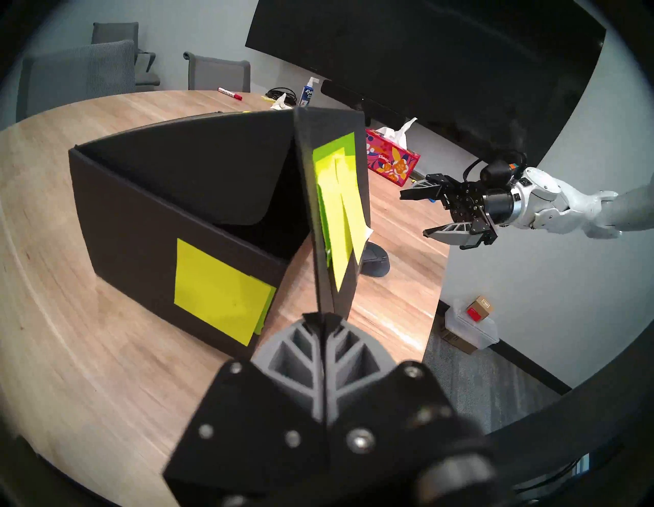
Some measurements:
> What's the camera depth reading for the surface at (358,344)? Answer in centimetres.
9.1 centimetres
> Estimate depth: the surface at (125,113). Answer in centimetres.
56.2 centimetres
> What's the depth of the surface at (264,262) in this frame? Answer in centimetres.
15.5 centimetres
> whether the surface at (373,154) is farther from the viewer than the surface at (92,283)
yes
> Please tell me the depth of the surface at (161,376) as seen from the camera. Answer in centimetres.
20.8 centimetres
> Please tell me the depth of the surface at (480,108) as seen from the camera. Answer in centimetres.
97.7 centimetres
